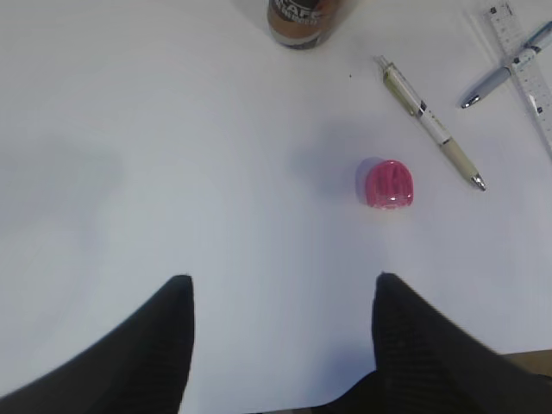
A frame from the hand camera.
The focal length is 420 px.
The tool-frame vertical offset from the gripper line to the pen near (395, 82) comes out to 29 millimeters up.
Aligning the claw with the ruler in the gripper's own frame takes 229 millimeters right and 24 millimeters up.
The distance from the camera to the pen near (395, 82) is 374 millimeters.
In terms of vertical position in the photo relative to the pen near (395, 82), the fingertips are further down.
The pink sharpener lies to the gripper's right.
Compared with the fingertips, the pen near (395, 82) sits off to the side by 100 millimeters right.
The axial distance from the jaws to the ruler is 300 millimeters.
